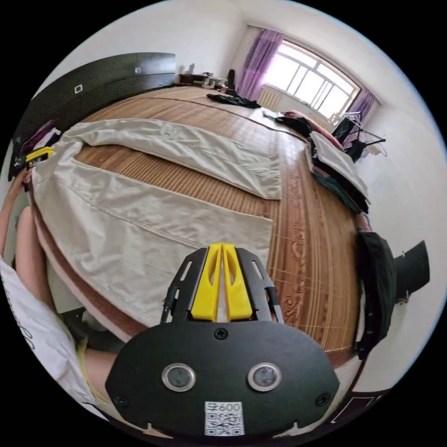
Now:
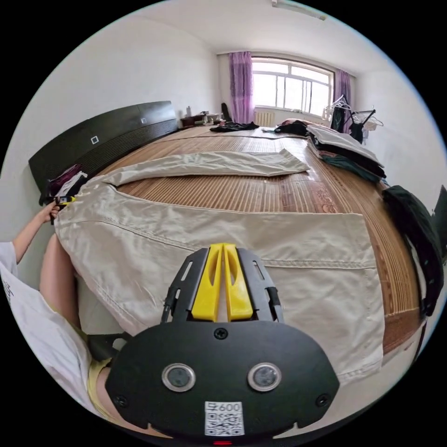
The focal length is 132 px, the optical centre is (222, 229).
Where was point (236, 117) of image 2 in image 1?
[240, 87]
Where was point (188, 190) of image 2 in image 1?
[159, 183]
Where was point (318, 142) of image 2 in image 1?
[316, 156]
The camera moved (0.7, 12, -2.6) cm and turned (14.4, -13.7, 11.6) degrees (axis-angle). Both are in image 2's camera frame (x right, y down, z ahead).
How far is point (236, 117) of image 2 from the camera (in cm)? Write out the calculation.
In image 1: (240, 87)
Lens distortion: too large to triangulate
Depth ~ 364.8 cm
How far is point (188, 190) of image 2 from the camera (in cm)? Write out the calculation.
In image 1: (159, 183)
Lens distortion: too large to triangulate
Depth ~ 42.0 cm
